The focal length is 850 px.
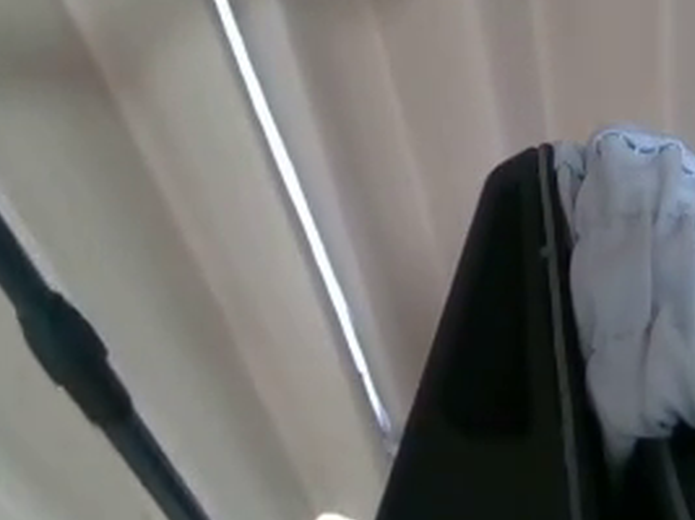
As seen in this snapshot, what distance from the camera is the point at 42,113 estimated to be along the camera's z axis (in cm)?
72.6

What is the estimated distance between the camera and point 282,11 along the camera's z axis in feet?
2.197

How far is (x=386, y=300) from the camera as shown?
0.922 m

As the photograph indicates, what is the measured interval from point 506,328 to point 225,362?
3.056 ft

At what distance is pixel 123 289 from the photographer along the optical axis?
860 mm

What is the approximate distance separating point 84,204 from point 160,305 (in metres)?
0.150

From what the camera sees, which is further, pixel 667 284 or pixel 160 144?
pixel 160 144

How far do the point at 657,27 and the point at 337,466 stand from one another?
686mm

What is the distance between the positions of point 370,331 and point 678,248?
86.4cm

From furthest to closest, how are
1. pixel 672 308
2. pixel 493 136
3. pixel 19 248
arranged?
pixel 493 136
pixel 19 248
pixel 672 308

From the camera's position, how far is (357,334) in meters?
0.941

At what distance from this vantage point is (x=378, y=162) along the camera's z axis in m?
0.812

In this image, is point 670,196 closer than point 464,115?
Yes

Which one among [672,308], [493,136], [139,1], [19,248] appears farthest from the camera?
[493,136]

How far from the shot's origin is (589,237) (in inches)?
3.28

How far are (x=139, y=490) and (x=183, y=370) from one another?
0.680ft

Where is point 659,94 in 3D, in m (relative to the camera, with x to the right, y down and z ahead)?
(0.304, -0.163, 0.794)

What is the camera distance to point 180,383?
3.160ft

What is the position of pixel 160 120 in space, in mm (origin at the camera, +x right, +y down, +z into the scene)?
(-156, -120, 754)

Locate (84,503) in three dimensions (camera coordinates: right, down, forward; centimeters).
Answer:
(-29.7, 27.9, 106.6)

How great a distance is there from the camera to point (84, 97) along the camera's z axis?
74.1 centimetres

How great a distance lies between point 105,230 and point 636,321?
78.1cm
